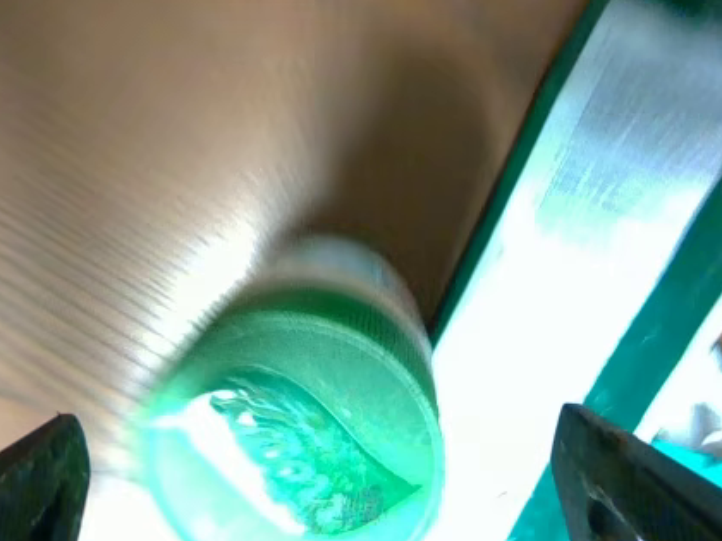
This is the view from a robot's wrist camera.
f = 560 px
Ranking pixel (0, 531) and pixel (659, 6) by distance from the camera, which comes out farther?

pixel (659, 6)

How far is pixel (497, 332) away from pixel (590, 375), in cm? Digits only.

3.2

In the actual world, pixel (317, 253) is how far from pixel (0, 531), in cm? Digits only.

12.8

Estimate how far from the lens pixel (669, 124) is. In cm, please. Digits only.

16.5

